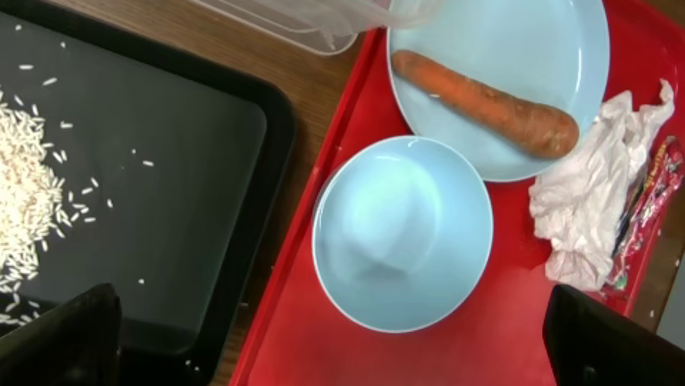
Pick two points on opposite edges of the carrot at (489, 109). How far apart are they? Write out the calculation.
Actual size ≈ 13.4 cm
Opposite edges: (397, 73), (575, 144)
Apparent size = √((575 - 397)² + (144 - 73)²) = 192 px
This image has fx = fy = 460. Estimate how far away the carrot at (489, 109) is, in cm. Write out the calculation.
Distance = focal length · actual size / apparent size = 460 · 13.4 / 192 = 32.1 cm
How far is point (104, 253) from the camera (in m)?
0.270
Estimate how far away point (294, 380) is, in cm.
30.9
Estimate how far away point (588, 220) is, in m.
0.333
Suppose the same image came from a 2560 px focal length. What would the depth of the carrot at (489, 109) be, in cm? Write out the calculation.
Distance = focal length · actual size / apparent size = 2560 · 13.4 / 192 = 178.7 cm
